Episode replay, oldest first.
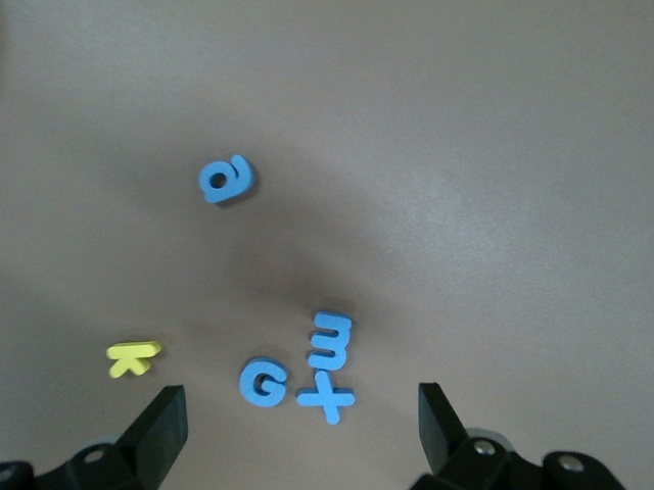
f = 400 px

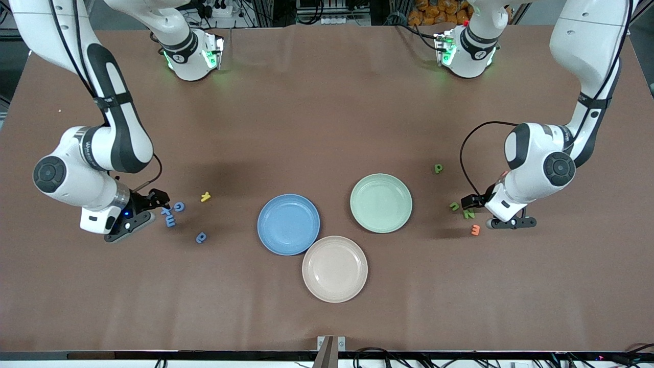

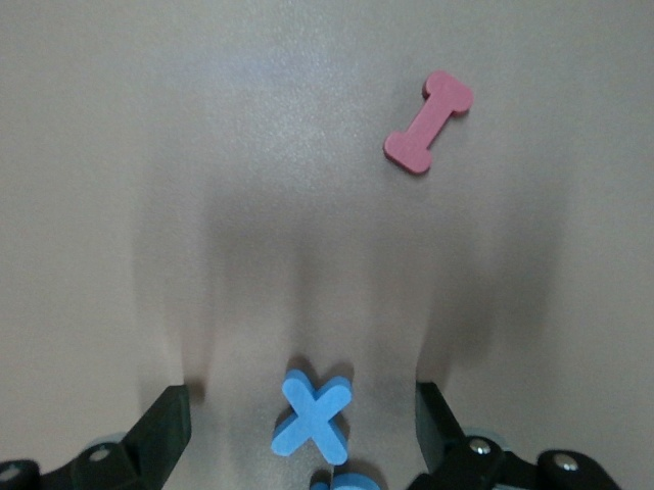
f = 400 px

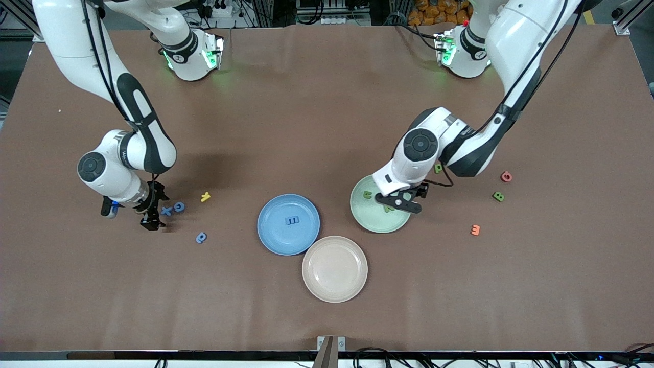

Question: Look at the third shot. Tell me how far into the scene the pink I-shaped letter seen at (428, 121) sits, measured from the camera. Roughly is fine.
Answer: ~13 centimeters

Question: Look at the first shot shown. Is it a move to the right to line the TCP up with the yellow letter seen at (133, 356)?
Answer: No

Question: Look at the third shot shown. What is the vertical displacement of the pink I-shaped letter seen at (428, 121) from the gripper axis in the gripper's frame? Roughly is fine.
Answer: 10 centimeters up

